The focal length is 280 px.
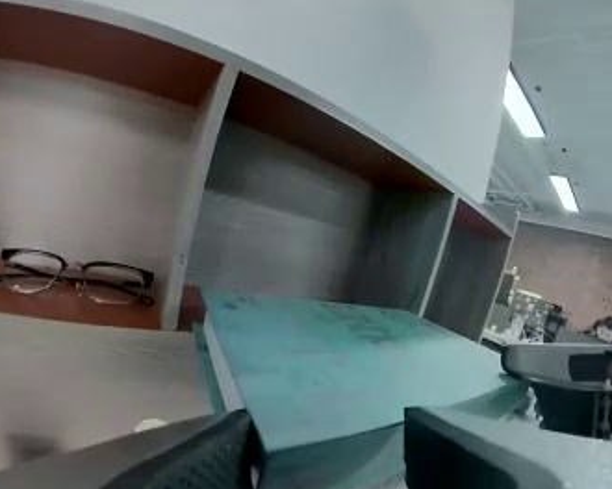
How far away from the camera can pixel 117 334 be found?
17.6 cm

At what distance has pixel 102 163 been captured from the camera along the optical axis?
255 mm

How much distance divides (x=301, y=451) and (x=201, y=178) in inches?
6.97

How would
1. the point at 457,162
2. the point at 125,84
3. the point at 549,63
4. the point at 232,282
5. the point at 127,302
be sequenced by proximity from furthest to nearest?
the point at 549,63, the point at 457,162, the point at 232,282, the point at 125,84, the point at 127,302

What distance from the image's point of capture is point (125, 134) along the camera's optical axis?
26.1 centimetres

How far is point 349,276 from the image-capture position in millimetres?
446

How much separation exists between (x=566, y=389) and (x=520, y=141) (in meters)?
3.548

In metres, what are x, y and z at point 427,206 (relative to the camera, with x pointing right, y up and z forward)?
(0.170, 0.056, 0.374)

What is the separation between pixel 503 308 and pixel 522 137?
75.67 inches

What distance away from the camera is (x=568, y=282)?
3394mm

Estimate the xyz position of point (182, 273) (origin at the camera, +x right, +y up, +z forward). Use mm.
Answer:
(-90, -20, 195)

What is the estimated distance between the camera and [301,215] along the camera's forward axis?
38.3 centimetres

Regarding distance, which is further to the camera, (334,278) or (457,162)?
(457,162)

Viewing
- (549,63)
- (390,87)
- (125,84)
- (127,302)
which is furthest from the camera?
(549,63)

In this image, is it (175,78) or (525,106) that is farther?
(525,106)

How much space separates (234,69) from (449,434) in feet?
0.777

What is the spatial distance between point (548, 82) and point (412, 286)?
2.571 m

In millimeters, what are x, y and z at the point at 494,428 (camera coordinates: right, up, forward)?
(51, -50, 57)

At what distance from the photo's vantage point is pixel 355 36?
0.360 m

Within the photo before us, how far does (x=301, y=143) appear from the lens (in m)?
0.342

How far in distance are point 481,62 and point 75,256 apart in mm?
822

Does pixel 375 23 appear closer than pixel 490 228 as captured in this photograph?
Yes

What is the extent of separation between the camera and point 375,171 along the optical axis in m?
0.366
